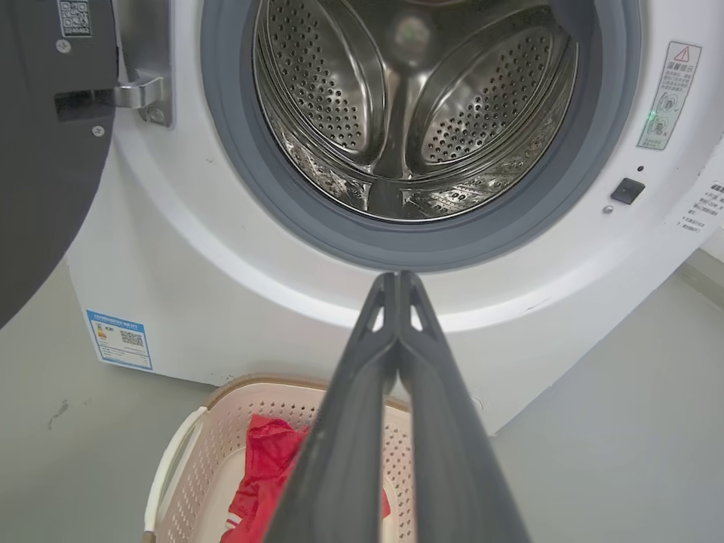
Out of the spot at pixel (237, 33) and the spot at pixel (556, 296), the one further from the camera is the spot at pixel (556, 296).
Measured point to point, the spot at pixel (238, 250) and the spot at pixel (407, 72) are 43.7 cm apart.
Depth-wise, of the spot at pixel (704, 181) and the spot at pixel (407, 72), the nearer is the spot at pixel (704, 181).
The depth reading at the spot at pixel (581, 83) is 29.2 cm.
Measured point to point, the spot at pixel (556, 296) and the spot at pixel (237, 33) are 38.2 cm apart.
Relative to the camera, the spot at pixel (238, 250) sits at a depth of 41.7 cm.
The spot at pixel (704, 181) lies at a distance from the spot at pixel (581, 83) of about 13.6 cm.
